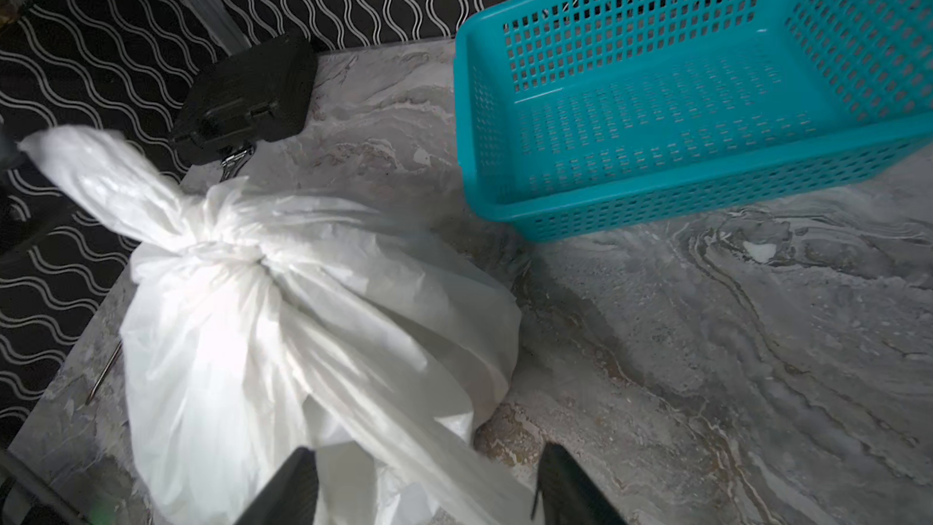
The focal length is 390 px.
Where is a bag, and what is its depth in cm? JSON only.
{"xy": [310, 328], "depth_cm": 15.4}
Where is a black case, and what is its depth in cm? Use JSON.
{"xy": [248, 96], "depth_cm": 62.3}
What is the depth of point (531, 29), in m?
0.44
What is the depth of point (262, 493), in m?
0.08
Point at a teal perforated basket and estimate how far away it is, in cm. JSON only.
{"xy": [748, 64], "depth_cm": 41.0}
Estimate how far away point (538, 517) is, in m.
0.16
